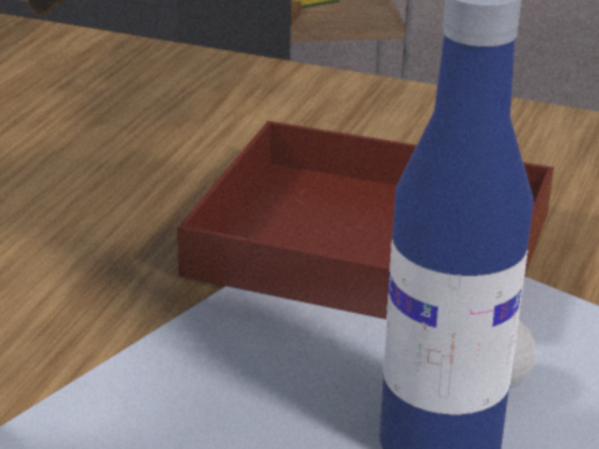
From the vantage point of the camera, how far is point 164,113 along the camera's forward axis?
3.134ft

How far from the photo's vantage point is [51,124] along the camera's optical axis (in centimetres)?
93.6

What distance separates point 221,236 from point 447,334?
8.06 inches

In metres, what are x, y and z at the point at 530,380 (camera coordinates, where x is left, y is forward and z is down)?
(-0.122, 0.673, 0.082)

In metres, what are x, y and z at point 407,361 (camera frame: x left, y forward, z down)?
(-0.049, 0.580, 0.062)

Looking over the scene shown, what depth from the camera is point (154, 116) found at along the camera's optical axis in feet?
3.120

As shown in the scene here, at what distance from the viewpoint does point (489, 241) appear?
0.539 metres

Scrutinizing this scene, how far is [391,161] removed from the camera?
843mm

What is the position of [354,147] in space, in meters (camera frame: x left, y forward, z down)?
(-0.037, 0.847, -0.051)

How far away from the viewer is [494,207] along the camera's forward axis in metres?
0.534

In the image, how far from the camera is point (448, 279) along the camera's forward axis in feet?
1.798

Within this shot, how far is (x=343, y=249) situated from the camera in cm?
77.8

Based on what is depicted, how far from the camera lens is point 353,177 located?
859 mm
